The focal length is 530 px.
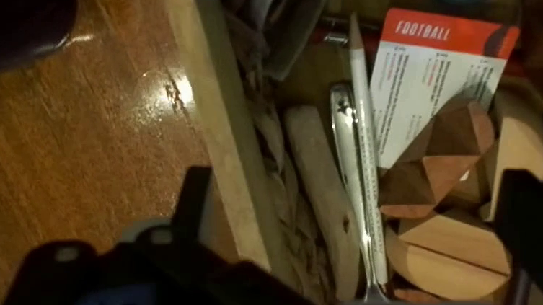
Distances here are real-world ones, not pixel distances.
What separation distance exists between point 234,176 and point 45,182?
0.192 metres

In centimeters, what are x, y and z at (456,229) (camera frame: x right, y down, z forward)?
(9.8, 4.1, 28.8)

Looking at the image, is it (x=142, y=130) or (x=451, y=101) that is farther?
(x=142, y=130)

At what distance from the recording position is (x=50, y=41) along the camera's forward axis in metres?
0.282

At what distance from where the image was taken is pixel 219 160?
19.3 centimetres

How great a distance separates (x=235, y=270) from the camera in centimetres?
9.7

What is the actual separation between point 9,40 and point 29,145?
105 millimetres

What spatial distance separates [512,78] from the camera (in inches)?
11.11

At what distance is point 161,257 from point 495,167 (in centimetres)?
21.6

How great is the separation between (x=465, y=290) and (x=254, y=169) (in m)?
0.156

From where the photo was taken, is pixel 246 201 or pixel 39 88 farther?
pixel 39 88

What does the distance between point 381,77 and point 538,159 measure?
0.087 metres

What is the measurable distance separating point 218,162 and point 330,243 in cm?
13.1

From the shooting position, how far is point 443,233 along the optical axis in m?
0.290

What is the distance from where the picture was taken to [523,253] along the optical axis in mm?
147

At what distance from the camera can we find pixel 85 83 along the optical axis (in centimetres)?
31.1

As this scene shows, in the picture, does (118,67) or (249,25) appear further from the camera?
(118,67)

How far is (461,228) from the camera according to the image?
288mm

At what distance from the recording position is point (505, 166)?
0.273 meters

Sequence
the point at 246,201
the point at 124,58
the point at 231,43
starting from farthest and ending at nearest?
1. the point at 124,58
2. the point at 231,43
3. the point at 246,201

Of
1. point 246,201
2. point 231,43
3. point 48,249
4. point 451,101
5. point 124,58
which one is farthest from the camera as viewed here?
point 124,58

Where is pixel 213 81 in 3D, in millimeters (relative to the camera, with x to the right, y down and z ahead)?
(-20, -25, 184)

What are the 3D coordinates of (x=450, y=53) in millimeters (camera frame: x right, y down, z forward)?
(90, -50, 269)
